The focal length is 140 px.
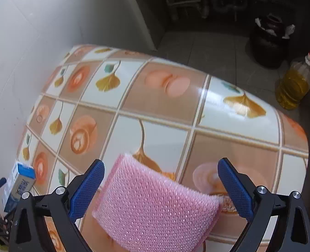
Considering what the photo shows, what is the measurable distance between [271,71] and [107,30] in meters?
0.936

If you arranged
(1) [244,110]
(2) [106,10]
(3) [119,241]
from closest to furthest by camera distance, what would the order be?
1. (3) [119,241]
2. (1) [244,110]
3. (2) [106,10]

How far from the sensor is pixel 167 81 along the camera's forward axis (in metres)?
0.192

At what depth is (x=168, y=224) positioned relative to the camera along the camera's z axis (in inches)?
4.02

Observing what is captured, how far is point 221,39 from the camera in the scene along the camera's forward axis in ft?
2.562

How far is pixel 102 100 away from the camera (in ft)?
0.733

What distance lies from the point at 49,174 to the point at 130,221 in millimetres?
215

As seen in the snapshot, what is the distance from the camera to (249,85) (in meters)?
0.606

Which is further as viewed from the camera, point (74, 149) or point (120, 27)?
point (120, 27)

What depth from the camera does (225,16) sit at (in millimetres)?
717

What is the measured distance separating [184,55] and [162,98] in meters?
0.770

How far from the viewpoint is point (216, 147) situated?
0.138m

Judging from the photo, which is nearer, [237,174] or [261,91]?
[237,174]

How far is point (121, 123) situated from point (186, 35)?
3.315 feet

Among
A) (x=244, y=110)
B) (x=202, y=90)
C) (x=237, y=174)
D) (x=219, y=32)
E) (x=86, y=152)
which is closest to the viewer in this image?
(x=237, y=174)

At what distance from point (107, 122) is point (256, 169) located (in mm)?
203

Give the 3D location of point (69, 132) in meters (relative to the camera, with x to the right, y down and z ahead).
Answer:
(-0.159, 0.013, 0.230)

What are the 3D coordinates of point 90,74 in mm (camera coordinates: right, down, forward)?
(-142, -110, 272)

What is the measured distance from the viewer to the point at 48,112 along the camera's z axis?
29.2 centimetres

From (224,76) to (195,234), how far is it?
2.509 feet

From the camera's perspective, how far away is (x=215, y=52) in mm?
752

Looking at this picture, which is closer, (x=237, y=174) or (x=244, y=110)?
(x=237, y=174)

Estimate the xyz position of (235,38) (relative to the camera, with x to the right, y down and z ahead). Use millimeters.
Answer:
(574, -629, 747)
